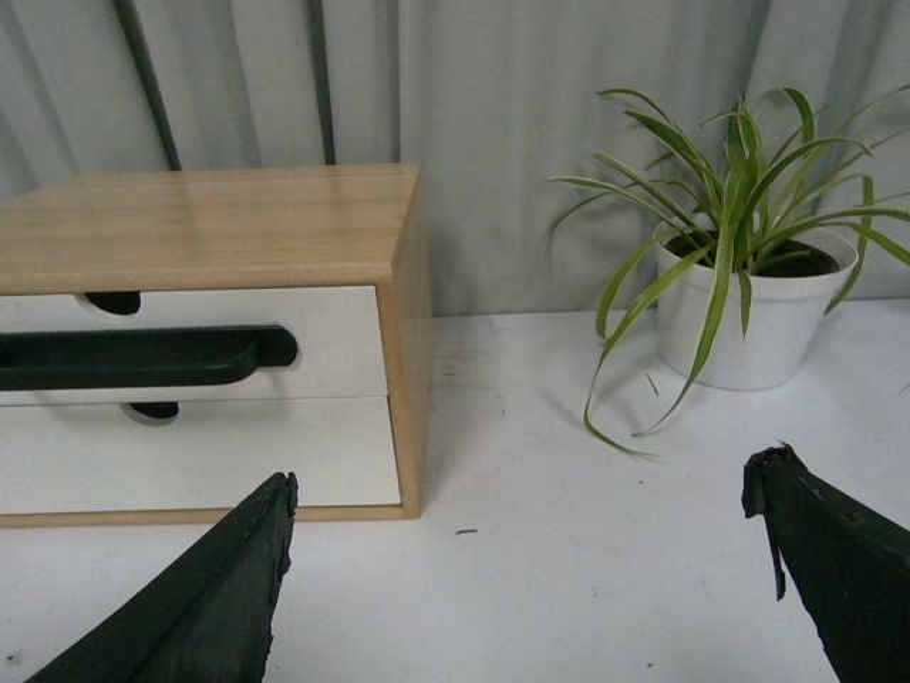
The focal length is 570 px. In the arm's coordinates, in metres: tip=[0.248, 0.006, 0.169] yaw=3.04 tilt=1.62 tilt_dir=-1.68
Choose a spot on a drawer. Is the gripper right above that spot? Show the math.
Drawer: pixel (336, 342)
Spot straight below the gripper: below the image
Gap right in the image ≈ -0.083 m
Gap up in the image ≈ 0.230 m
Image right, in the arm's axes = (cos(yaw), sin(yaw)) = (cos(3.04), sin(3.04)) = (-0.995, 0.101)
Image up, in the arm's axes = (-sin(yaw), cos(yaw)) = (-0.101, -0.995)
Move = gap right * image right + gap up * image up = -0.083 * (-0.995, 0.101) + 0.230 * (-0.101, -0.995) = (0.059, -0.237) m
Target = tip + move = (0.248, 0.006) + (0.059, -0.237) = (0.307, -0.231) m
Length of the move = sqrt(0.059^2 + (-0.237)^2) = 0.244 m
Lined up (within 0.02 m)? 0.244 >= 0.02, so no
